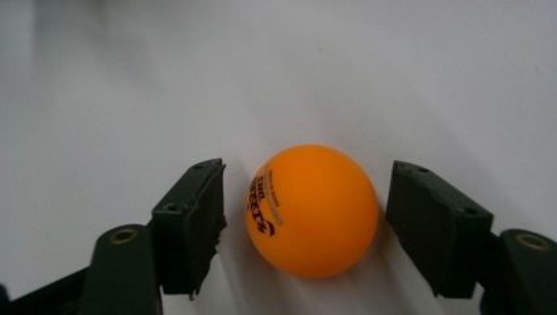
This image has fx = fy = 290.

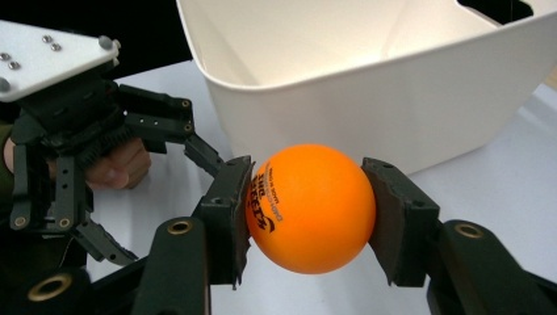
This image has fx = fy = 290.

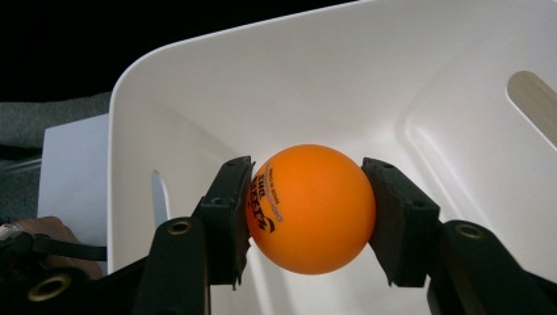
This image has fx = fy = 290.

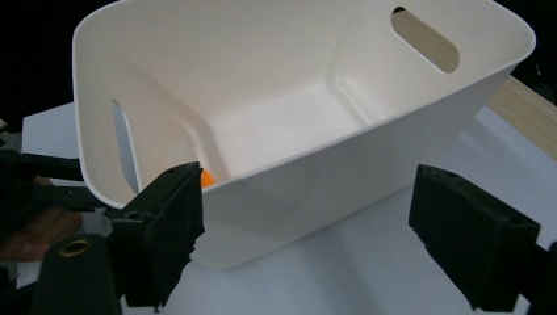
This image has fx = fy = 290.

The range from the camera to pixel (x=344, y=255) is 0.245 meters.
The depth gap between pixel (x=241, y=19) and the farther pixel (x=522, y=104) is 0.107 meters.
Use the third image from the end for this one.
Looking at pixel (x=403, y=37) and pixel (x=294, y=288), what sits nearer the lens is pixel (x=294, y=288).
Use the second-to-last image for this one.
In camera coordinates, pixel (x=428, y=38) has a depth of 0.210 meters.
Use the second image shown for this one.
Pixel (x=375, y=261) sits 0.221 meters from the camera.
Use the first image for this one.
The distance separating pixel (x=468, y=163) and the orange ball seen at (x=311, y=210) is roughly 0.082 meters.
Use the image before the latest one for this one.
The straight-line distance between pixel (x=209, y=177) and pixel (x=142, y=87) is 0.104 meters.
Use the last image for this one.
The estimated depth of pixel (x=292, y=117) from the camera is 0.329 meters.
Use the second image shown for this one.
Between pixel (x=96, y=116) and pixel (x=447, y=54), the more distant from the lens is pixel (x=96, y=116).
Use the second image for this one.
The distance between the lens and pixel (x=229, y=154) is 0.296 meters.
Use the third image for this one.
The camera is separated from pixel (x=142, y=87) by 0.157 meters.
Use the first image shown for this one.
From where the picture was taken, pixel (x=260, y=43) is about 0.153 meters away.
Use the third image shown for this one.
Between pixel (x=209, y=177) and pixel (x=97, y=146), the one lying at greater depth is pixel (x=97, y=146).
